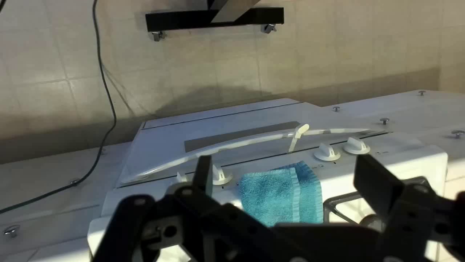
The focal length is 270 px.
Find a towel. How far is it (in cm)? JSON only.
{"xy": [280, 191], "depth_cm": 51.3}
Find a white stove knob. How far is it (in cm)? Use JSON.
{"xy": [325, 153], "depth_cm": 60.1}
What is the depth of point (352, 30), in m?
1.451
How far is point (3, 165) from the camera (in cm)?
115.5
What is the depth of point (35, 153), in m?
1.312
